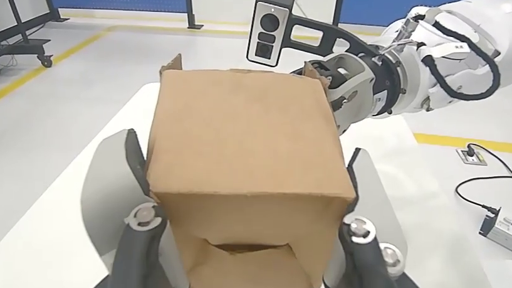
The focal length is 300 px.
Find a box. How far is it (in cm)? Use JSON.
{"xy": [249, 177], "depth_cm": 9.4}
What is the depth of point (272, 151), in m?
0.102
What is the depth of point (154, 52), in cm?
251.6
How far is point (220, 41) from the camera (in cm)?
275.9
